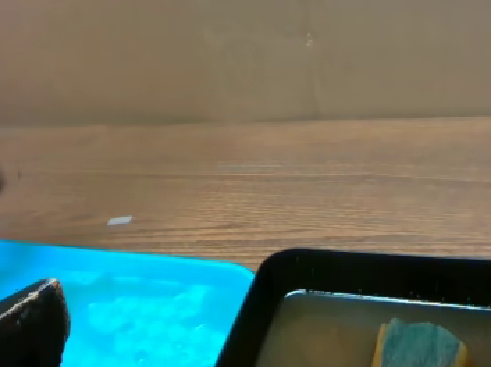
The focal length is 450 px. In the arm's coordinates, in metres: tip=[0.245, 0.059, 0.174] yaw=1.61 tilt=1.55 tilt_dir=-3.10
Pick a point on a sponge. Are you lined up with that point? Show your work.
Sponge: pixel (417, 356)
Where the gripper would land if lowered vertically: below the image
Gap right in the image ~ 0.053 m
Gap up in the image ~ 0.104 m
Image right, in the arm's axes = (cos(yaw), sin(yaw)) = (cos(1.61), sin(1.61)) = (-0.039, 0.999)
Image up, in the arm's axes = (-sin(yaw), cos(yaw)) = (-0.999, -0.039)
Move = gap right * image right + gap up * image up = 0.053 * (-0.039, 0.999) + 0.104 * (-0.999, -0.039) = (-0.106, 0.049) m
Goal = tip + move = (0.245, 0.059) + (-0.106, 0.049) = (0.139, 0.108) m
Distance to move = sqrt((-0.106)**2 + 0.049**2) = 0.117 m
Lined up (within 0.02 m)? 0.117 >= 0.02, so no
